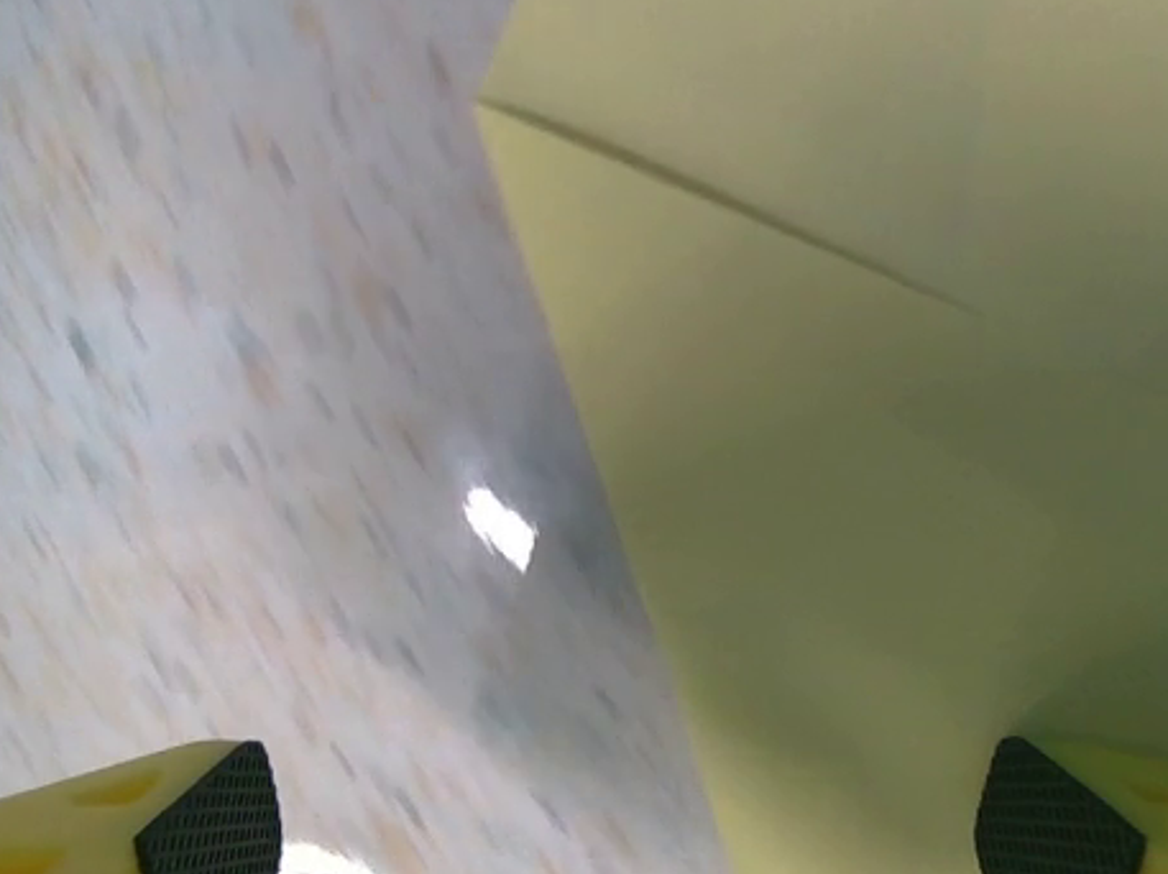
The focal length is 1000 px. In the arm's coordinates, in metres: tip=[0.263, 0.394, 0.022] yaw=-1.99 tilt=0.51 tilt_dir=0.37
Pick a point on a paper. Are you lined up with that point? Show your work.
Paper: at (1000, 231)
Spot straight below the gripper: (679, 735)
Offset right in the picture ≈ 0.031 m
Offset up in the picture ≈ 0.051 m
Picture right, in the arm's axes = (cos(yaw), sin(yaw)) = (cos(-1.99), sin(-1.99)) = (-0.407, -0.913)
Picture up, in the arm's axes = (-sin(yaw), cos(yaw)) = (0.913, -0.407)
Move = offset right × picture right + offset up × picture up = 0.031 × (-0.407, -0.913) + 0.051 × (0.913, -0.407) = (0.034, -0.049) m
New position = tip + move = (0.263, 0.394) + (0.034, -0.049) = (0.297, 0.345) m
Length of the move = √(0.034² + (-0.049)²) = 0.060 m
Lined up (within 0.02 m)? 0.060 ≥ 0.02, so no
